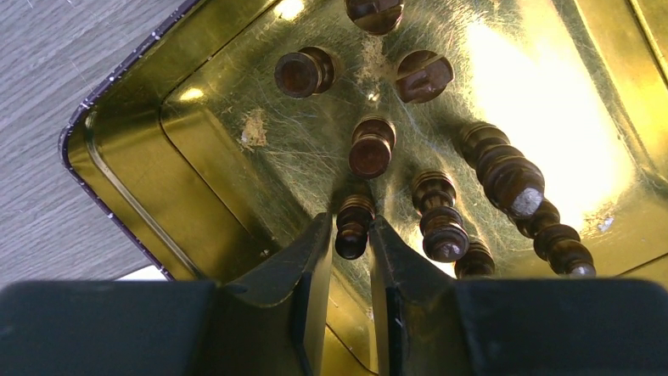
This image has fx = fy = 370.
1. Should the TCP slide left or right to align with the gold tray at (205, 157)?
Left.
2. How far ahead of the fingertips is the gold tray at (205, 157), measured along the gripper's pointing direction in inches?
About 1 inch.
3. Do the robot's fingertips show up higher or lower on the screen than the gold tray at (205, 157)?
The robot's fingertips are lower in the image.
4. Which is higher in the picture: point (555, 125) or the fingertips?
Point (555, 125) is higher in the picture.
